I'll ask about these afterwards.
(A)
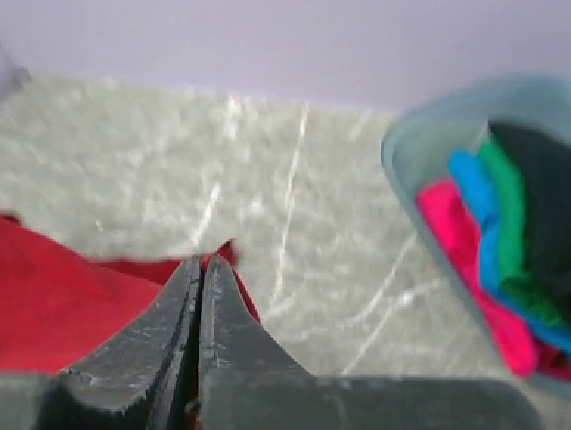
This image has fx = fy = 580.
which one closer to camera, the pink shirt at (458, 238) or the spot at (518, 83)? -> Looks like the pink shirt at (458, 238).
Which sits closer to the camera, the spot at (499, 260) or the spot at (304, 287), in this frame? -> The spot at (499, 260), by the look of it.
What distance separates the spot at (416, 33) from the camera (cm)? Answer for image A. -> Depth: 70.7 centimeters.
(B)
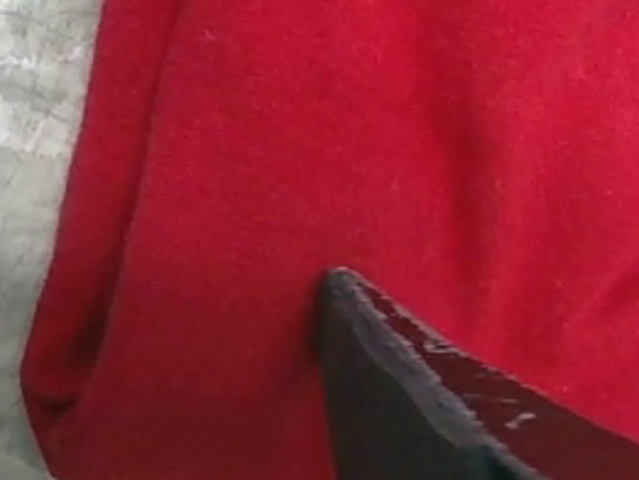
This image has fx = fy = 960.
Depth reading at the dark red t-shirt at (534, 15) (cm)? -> Roughly 17.3 centimeters.
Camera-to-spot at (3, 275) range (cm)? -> It's 15.2 centimeters away.
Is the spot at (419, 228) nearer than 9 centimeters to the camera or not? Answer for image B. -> No.
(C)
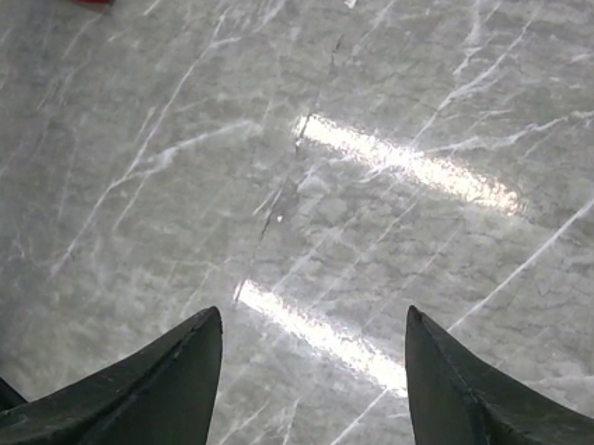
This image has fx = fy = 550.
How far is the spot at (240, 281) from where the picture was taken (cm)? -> Approximately 40.9 centimeters.
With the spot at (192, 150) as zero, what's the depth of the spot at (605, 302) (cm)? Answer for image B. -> 4.6 centimeters, approximately.
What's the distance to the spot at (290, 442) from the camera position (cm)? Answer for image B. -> The camera is 16.2 centimeters from the spot at (290, 442).
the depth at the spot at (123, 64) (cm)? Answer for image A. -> The depth is 92.9 centimeters.
